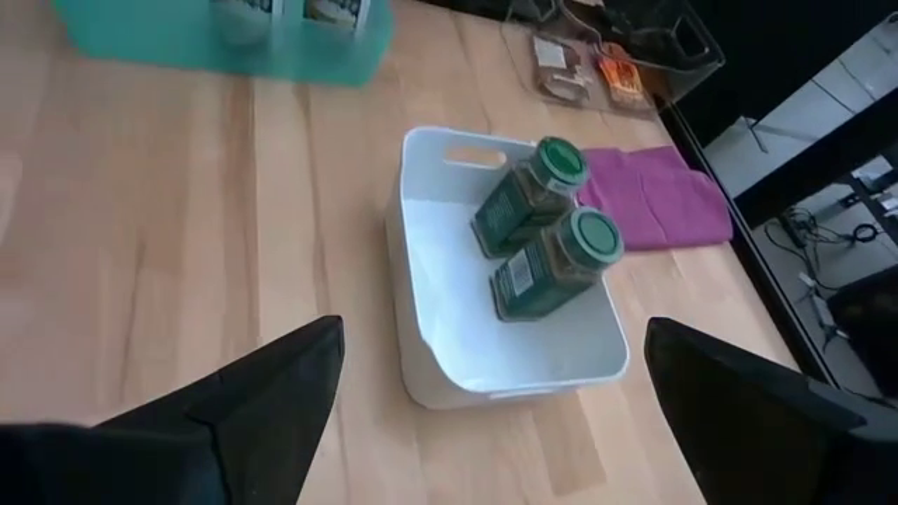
To slide the lid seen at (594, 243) toward the centre of the photo, which side of it should you push on, right or left? Answer: right
For the lid to be kept by the crop, which half of the frame should be trimmed off, right or left? Answer: left
